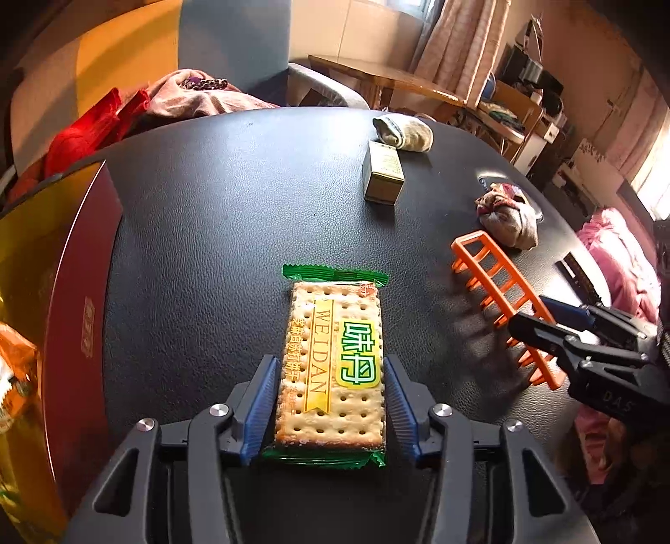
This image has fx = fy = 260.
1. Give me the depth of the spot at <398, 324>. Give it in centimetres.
15.8
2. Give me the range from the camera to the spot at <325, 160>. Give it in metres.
0.250
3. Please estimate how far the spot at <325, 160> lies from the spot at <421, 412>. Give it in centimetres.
25.3
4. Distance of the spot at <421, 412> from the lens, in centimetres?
7.8
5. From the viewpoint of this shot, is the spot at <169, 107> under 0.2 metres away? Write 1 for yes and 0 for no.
0
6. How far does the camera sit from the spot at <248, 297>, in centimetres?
15.0
